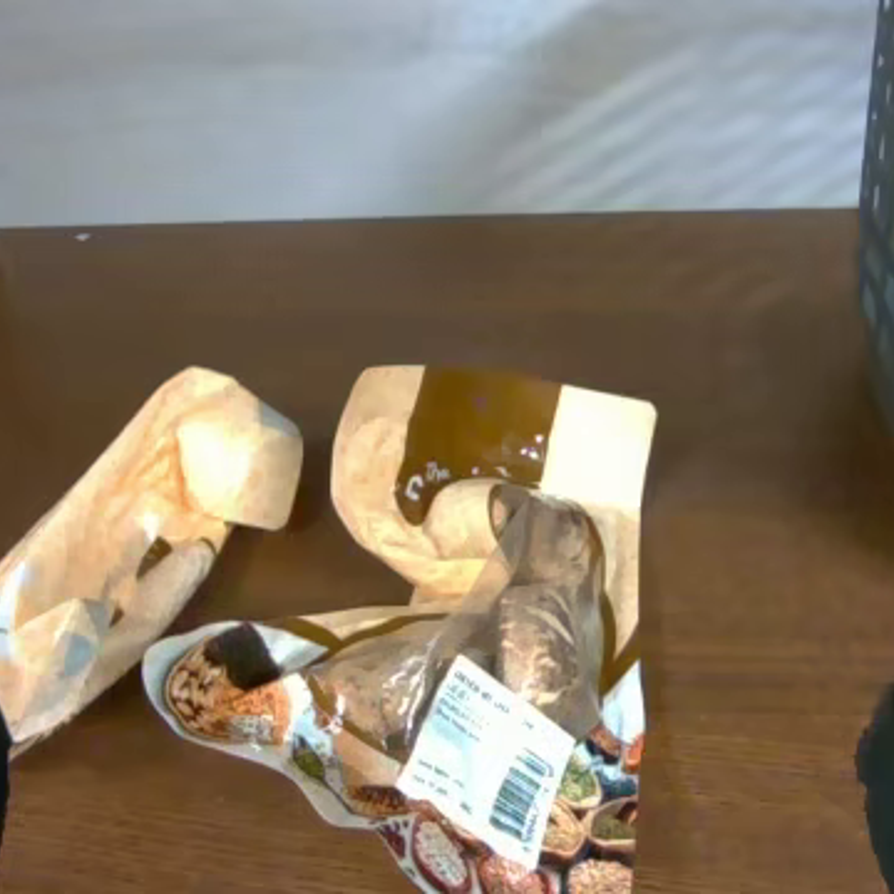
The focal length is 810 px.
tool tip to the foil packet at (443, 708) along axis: 3.7 inches
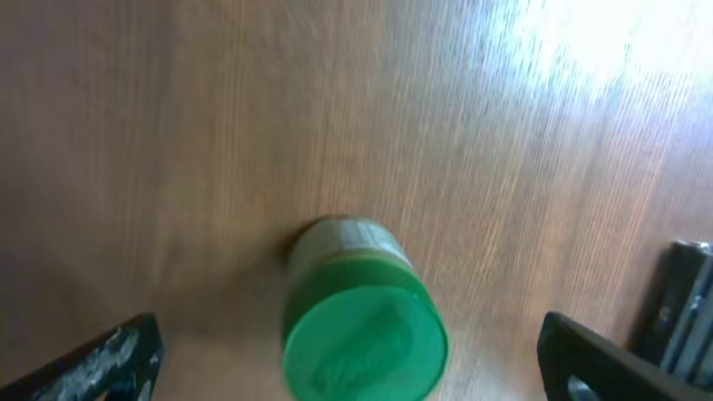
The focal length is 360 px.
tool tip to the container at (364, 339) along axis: 1.2 inches
